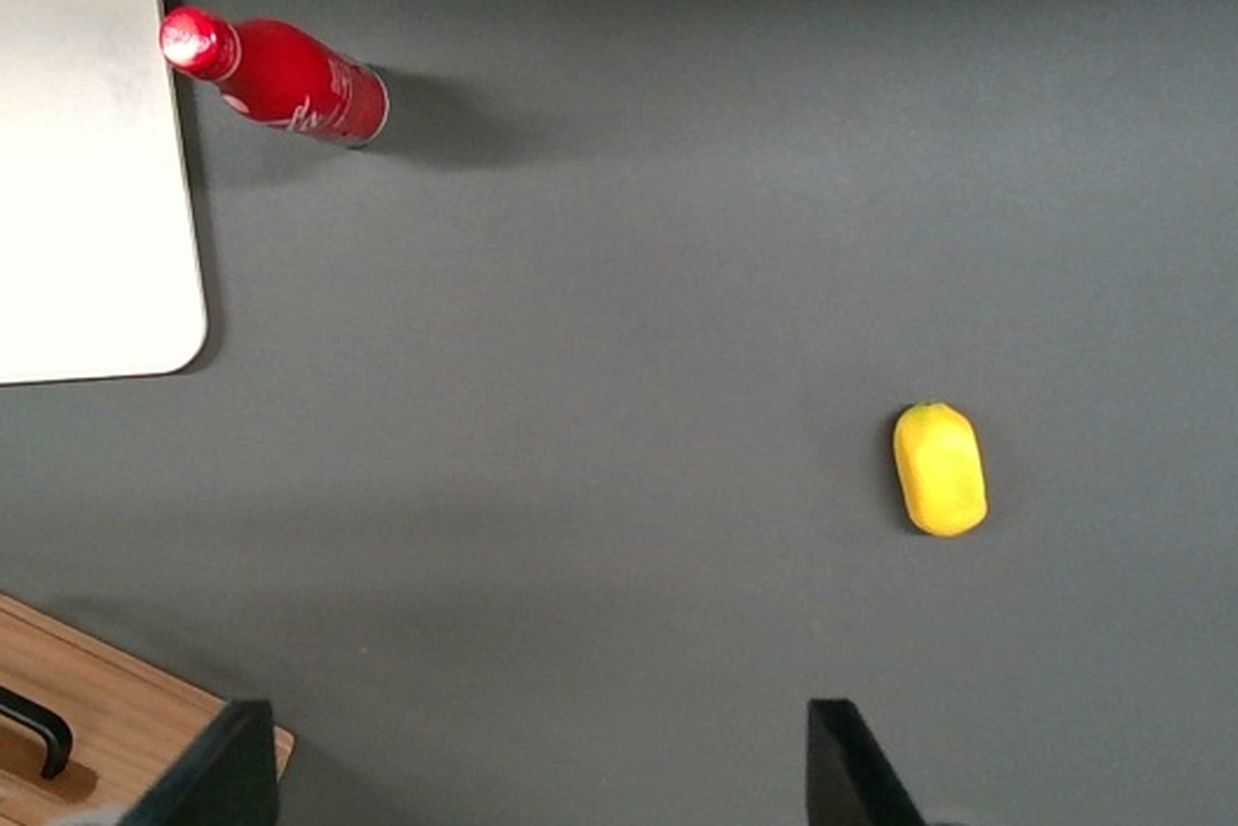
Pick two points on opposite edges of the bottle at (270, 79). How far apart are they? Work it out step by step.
Actual size ≈ 5.1 cm
Opposite edges: (254, 121), (291, 27)
Size in pixels = sqrt((291 - 254)^2 + (121 - 27)^2) = 101 px
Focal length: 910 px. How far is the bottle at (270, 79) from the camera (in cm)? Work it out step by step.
Depth = focal length * actual size / size in pixels = 910 * 5.1 / 101 = 46.0 cm
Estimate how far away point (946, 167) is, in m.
0.54
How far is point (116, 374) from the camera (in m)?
0.61
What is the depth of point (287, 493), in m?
0.61
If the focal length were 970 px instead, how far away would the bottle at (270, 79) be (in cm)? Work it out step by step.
Depth = focal length * actual size / size in pixels = 970 * 5.1 / 101 = 49.0 cm
